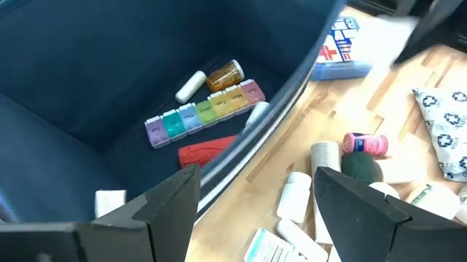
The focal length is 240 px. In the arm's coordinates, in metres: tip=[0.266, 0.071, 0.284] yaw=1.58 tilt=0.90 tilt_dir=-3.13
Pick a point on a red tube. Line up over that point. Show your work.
Red tube: pixel (208, 152)
Where the gripper would land: (242, 246)
Gap right in the picture ≈ -0.056 m
Gap up in the picture ≈ 0.136 m
Picture right, in the arm's axes = (cos(yaw), sin(yaw)) = (cos(1.58), sin(1.58)) = (-0.009, 1.000)
Picture up, in the arm's axes = (-sin(yaw), cos(yaw)) = (-1.000, -0.009)
Move = gap right × picture right + gap up × picture up = -0.056 × (-0.009, 1.000) + 0.136 × (-1.000, -0.009) = (-0.135, -0.057) m
Goal = tip + move = (0.266, 0.071) + (-0.135, -0.057) = (0.131, 0.014) m
Distance to move = √((-0.135)² + (-0.057)²) = 0.147 m
Lined up to begin with (within 0.02 m)? 0.147 ≥ 0.02, so no
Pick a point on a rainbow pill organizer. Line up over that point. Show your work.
Rainbow pill organizer: pixel (204, 115)
Where the gripper would land: (242, 246)
Gap right in the picture ≈ -0.068 m
Gap up in the picture ≈ 0.214 m
Picture right, in the arm's axes = (cos(yaw), sin(yaw)) = (cos(1.58), sin(1.58)) = (-0.009, 1.000)
Picture up, in the arm's axes = (-sin(yaw), cos(yaw)) = (-1.000, -0.009)
Move = gap right × picture right + gap up × picture up = -0.068 × (-0.009, 1.000) + 0.214 × (-1.000, -0.009) = (-0.213, -0.070) m
Goal = tip + move = (0.266, 0.071) + (-0.213, -0.070) = (0.053, 0.001) m
Distance to move = √((-0.213)² + (-0.070)²) = 0.224 m
Lined up to begin with (within 0.02 m)? 0.224 ≥ 0.02, so no
